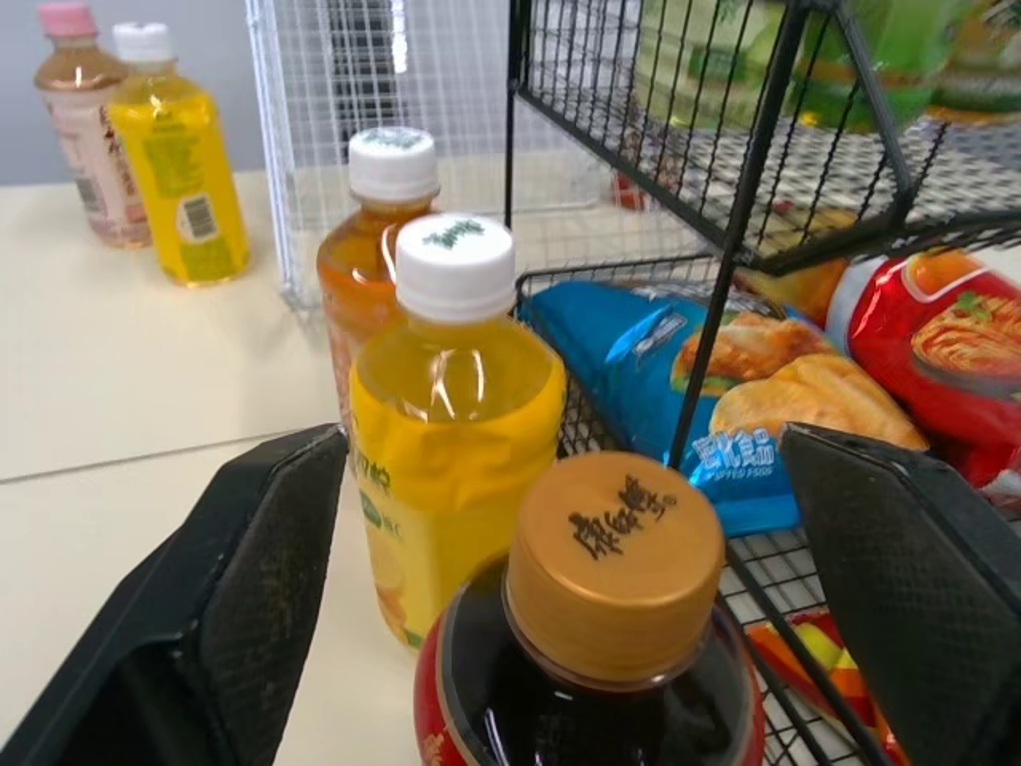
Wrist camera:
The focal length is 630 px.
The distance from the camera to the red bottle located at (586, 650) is 78 mm.
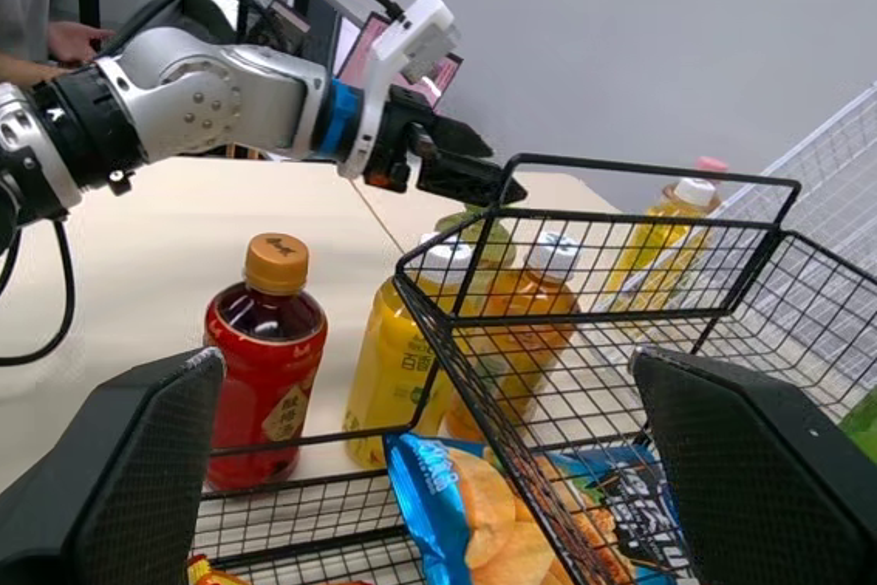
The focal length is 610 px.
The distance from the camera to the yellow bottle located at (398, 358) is 342 mm.
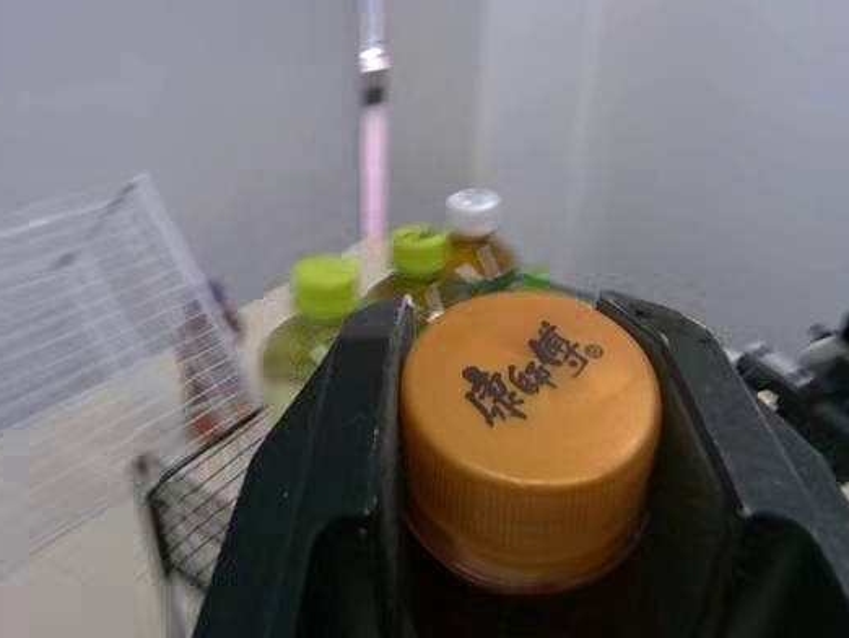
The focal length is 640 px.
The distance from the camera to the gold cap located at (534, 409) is 68 mm.
